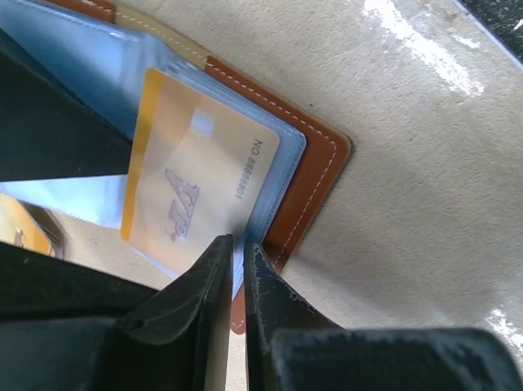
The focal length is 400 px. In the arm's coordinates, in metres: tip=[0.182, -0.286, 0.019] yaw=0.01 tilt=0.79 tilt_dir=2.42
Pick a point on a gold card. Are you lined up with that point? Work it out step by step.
Gold card: at (202, 151)
Spot straight below the gripper: (255, 235)
Gap right in the image ≈ -0.013 m
Gap up in the image ≈ 0.035 m
Image right, in the arm's axes = (cos(yaw), sin(yaw)) = (cos(0.01), sin(0.01)) = (1.000, 0.010)
Image up, in the arm's axes = (-sin(yaw), cos(yaw)) = (-0.010, 1.000)
Move = gap right · image right + gap up · image up = -0.013 · (1.000, 0.010) + 0.035 · (-0.010, 1.000) = (-0.013, 0.035) m
Target = tip + move = (0.182, -0.286) + (-0.013, 0.035) = (0.169, -0.251) m
Length of the move = √((-0.013)² + 0.035²) = 0.037 m
Lined up (within 0.02 m)? 0.037 ≥ 0.02, so no
